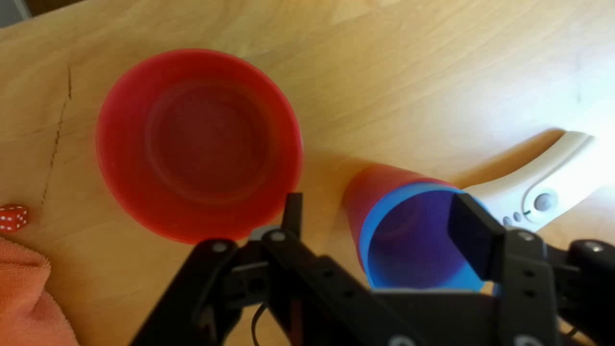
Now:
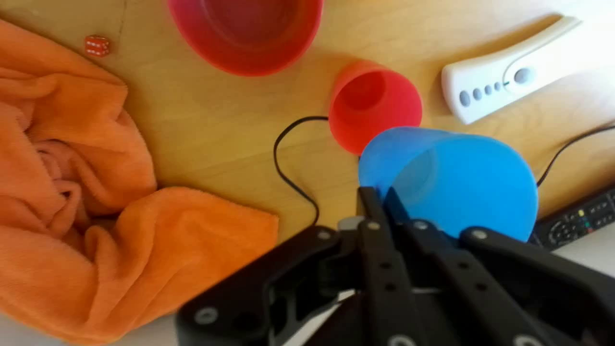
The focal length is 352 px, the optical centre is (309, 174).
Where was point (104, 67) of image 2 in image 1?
[19, 241]
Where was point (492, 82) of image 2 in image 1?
[510, 212]
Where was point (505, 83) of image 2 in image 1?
[526, 213]
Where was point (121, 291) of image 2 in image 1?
out of view
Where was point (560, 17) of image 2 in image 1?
[562, 133]
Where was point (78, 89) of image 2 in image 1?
out of view
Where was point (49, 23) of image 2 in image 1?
out of view
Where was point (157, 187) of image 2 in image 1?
out of view
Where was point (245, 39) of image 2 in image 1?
[206, 190]
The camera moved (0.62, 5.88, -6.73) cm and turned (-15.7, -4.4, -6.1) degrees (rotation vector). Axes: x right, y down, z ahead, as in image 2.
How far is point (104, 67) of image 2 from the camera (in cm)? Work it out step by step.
Match in image 1: (19, 241)
Lens distortion: small
Corrected for the turn = (19, 241) rotated by (15.7, 4.4, 6.1) degrees = (62, 115)
Shift in y = 115 - 67 = 48 px
Pixels from centre = 115 - 174 = -59 px
Depth = (focal length * move down - pixels from centre * move ahead) / shift = (352 * 5.88 - (-59) * (-6.73)) / 48 = (2069.76 - 397.07) / 48 = 1672.69 / 48 = 34.8 cm
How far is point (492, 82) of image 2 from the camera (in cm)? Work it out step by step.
Match in image 1: (510, 212)
Lens distortion: small
Corrected for the turn = (510, 212) rotated by (15.7, 4.4, 6.1) degrees = (547, 138)
Shift in y = 138 - 82 = 56 px
Pixels from centre = 138 - 174 = -36 px
Depth = (focal length * move down - pixels from centre * move ahead) / shift = (352 * 5.88 - (-36) * (-6.73)) / 56 = (2069.76 - 242.28) / 56 = 1827.48 / 56 = 32.6 cm
